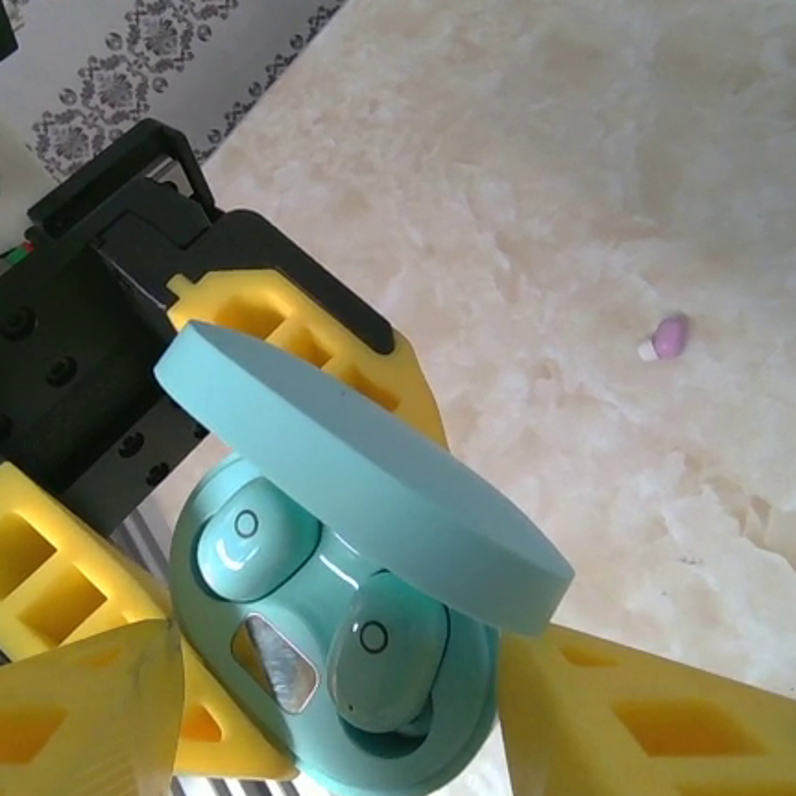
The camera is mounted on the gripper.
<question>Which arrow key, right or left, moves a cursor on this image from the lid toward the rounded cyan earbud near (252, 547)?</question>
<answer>Left.</answer>
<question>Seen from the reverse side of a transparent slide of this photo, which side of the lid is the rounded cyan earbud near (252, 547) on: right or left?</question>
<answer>Right.</answer>
